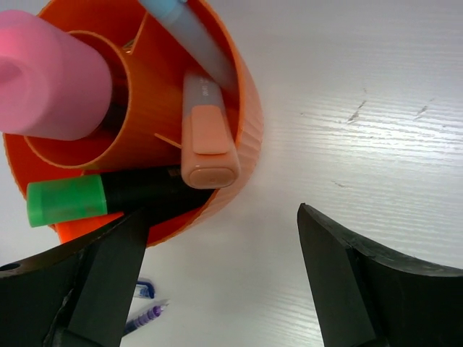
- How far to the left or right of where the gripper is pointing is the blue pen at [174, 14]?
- 1.8cm left
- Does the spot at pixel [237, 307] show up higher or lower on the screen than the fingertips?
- Lower
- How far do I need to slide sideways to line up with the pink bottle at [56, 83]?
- 5.5cm left
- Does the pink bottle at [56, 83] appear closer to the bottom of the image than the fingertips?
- No
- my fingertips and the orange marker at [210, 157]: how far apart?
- Around 4.5cm
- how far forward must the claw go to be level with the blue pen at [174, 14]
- Around 4.4cm
